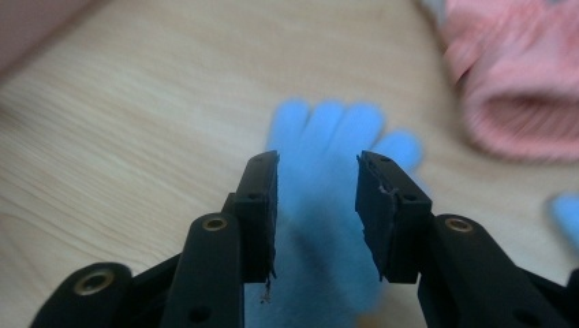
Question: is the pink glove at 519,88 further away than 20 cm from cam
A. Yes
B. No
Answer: B. No

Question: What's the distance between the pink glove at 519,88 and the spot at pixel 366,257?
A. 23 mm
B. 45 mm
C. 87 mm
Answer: C. 87 mm

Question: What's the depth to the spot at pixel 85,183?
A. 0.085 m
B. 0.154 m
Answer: B. 0.154 m

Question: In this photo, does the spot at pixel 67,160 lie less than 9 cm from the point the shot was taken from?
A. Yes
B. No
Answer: B. No

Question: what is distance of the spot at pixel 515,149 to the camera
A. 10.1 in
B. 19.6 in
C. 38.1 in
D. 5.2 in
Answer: D. 5.2 in

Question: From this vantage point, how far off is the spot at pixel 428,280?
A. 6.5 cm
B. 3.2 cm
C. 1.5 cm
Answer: A. 6.5 cm

